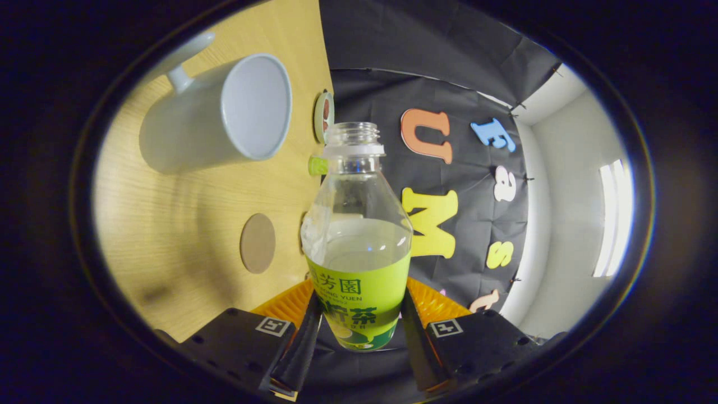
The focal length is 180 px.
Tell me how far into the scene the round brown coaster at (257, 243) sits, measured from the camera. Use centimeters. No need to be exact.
25 cm
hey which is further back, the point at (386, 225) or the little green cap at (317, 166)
the little green cap at (317, 166)
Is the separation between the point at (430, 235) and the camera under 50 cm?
no
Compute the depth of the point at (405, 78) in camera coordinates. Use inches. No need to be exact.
29 in
